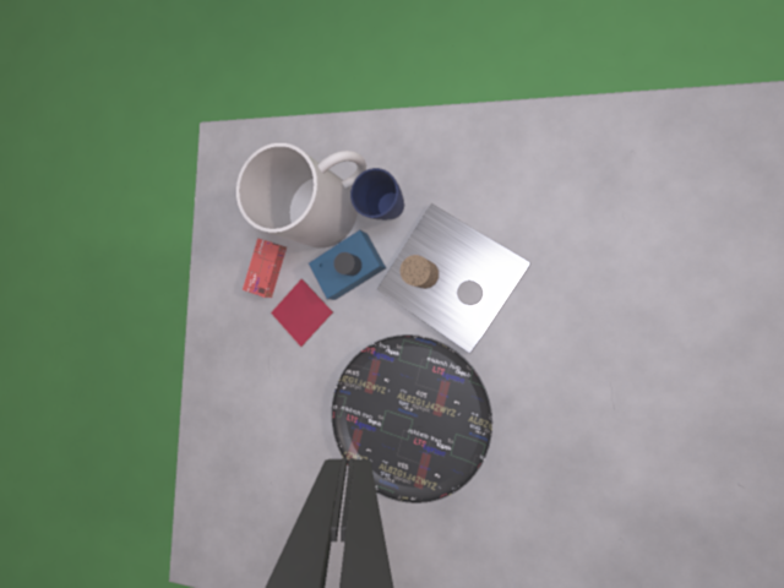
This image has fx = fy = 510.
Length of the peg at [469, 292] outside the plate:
8 mm
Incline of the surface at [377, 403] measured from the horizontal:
0 deg
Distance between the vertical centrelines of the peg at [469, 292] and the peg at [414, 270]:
52 mm
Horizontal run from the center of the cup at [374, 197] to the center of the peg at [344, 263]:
77 mm
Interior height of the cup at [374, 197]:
57 mm
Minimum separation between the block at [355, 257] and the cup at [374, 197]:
19 mm
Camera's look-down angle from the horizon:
73 deg
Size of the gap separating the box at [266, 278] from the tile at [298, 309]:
12 mm
